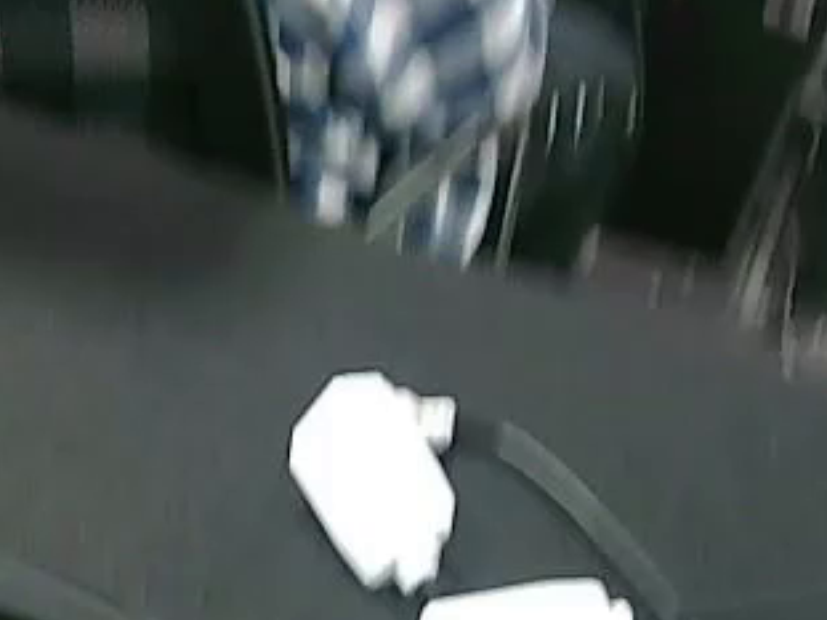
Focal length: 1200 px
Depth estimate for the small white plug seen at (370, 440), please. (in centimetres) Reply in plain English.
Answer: 33.7 cm from the camera.
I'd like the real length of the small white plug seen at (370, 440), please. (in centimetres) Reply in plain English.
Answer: around 6.2 cm
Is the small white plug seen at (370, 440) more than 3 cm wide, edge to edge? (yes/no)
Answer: yes
